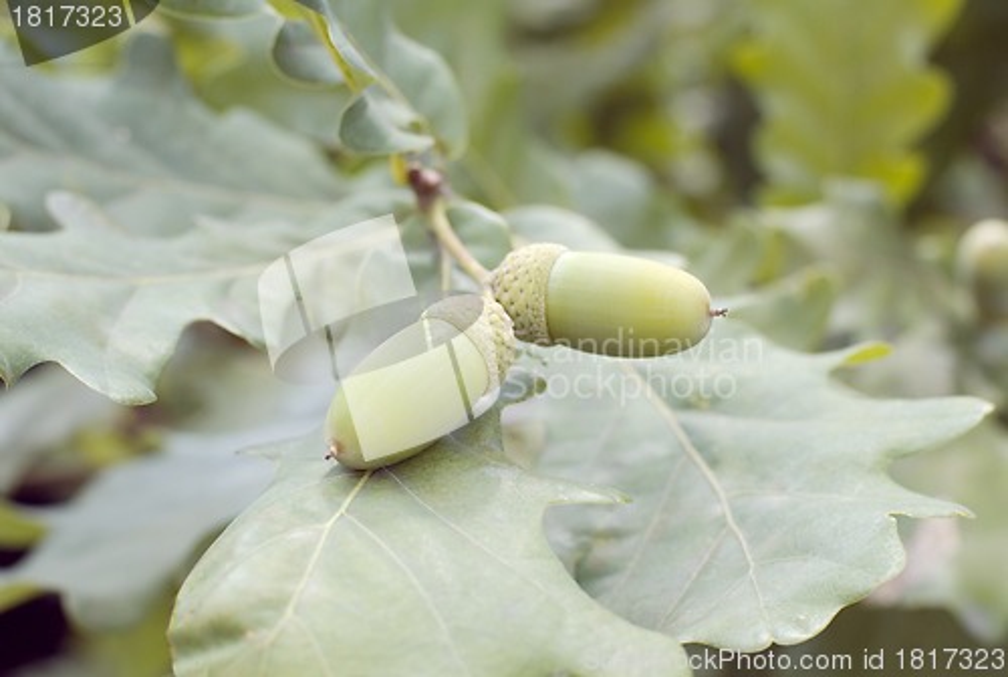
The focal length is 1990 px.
What is the longest dimension of the acorn at (601,301)? Tell me briefly.
Answer: around 1.2 inches
Can you estimate how wide the background leaf at (734,486) actually is? Tell me briefly.
Answer: Best guess: 2.3 inches.
I'd like to know the width of the acorn at (601,301). Tell me briefly.
Answer: Around 0.5 inches across.
How long is the acorn cap at (527,289) in actual size? Tell me briefly.
Answer: Around 0.5 inches, longest side.
